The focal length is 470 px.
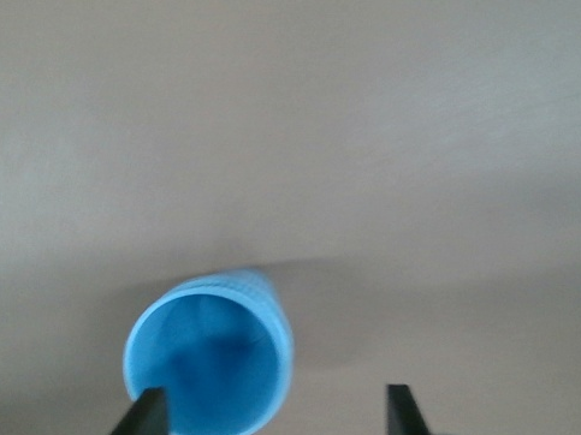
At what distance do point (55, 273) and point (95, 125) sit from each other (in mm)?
120

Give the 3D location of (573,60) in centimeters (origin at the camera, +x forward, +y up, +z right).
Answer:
(33.9, 11.7, 21.0)

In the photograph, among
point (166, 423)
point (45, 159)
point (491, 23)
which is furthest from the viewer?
point (45, 159)

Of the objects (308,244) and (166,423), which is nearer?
(166,423)

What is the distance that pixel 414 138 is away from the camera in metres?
0.348

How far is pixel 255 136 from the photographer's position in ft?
1.158

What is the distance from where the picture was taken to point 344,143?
35.0 centimetres

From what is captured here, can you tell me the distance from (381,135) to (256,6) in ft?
0.430

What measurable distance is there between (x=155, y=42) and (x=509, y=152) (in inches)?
10.91

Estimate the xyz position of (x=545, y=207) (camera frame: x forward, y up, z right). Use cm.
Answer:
(34.8, 0.8, 19.6)

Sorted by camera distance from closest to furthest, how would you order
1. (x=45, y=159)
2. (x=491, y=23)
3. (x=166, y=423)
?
1. (x=166, y=423)
2. (x=491, y=23)
3. (x=45, y=159)

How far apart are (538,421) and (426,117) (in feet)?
0.862

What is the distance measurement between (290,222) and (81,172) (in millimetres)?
166

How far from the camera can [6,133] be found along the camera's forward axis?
14.34 inches

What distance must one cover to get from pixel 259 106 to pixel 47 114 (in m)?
0.162

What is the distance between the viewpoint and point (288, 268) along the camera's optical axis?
0.361 metres

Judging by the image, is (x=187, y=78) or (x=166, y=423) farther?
(x=187, y=78)

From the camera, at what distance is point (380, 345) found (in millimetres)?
364

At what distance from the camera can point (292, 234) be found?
0.358 m

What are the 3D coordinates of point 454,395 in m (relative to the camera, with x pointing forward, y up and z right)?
(0.365, -0.145, 0.132)

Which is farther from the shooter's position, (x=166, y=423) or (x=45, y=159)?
(x=45, y=159)

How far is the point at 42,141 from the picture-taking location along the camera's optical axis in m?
0.363

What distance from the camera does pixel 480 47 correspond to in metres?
0.341
